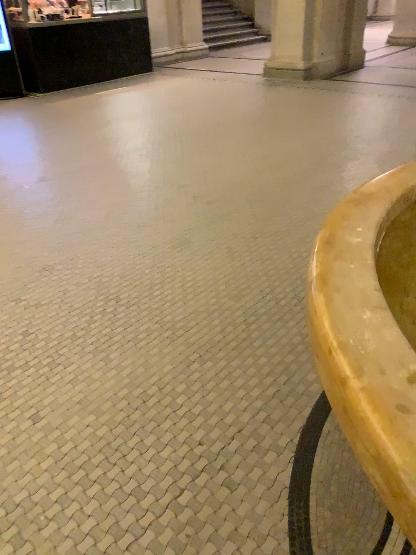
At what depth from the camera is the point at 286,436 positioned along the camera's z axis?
1550 mm

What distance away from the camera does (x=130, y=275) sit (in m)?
2.48

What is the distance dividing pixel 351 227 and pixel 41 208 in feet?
9.06

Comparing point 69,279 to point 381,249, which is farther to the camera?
point 69,279

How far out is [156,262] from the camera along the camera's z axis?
259 cm

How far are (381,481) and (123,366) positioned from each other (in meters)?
1.42

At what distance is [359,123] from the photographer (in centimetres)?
495

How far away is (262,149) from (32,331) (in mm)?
2937

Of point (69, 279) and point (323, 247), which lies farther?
point (69, 279)

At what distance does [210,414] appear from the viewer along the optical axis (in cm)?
165

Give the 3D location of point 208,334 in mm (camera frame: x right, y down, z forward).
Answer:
(4, 276, 2029)

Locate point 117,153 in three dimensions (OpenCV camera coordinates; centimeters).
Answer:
(-86, -112, 437)

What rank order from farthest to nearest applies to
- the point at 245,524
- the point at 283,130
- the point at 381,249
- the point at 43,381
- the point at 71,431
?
the point at 283,130 > the point at 43,381 > the point at 71,431 > the point at 245,524 > the point at 381,249

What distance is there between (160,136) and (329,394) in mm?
4452

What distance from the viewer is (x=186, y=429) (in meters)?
1.59

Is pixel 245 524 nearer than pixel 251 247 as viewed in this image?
Yes

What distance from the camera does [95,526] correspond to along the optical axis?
1.31m

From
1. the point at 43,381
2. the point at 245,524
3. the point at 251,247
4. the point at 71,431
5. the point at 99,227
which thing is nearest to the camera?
the point at 245,524

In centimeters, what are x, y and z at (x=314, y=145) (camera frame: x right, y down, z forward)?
(102, -120, 437)

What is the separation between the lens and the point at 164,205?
3273 millimetres

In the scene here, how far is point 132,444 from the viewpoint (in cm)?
154

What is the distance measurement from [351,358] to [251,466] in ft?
2.94

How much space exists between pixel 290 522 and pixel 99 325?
3.90 ft
